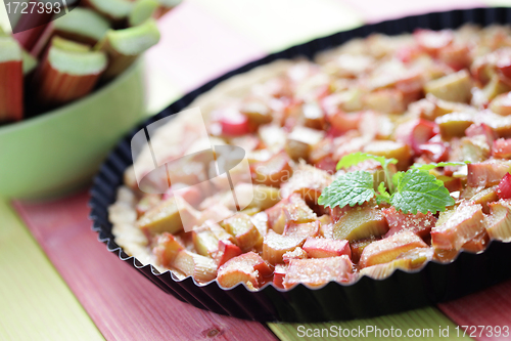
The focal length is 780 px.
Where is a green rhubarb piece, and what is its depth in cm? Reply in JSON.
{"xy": [78, 61], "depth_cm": 34.0}
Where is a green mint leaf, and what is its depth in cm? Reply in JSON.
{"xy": [420, 193], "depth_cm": 28.3}
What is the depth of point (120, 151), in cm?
37.2
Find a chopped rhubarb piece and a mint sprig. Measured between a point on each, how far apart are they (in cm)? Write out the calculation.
Chopped rhubarb piece: pixel (318, 271), depth ≈ 27.2 cm
Mint sprig: pixel (400, 186), depth ≈ 29.0 cm
Gap in the image plane ≈ 4.3 cm
Depth gap = 29.0 − 27.2 = 1.8 cm
Total distance = √(gap in the image plane² + depth gap²) = √(4.3² + 1.8²) = 4.7 cm
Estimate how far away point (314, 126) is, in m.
0.37
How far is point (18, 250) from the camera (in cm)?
35.5
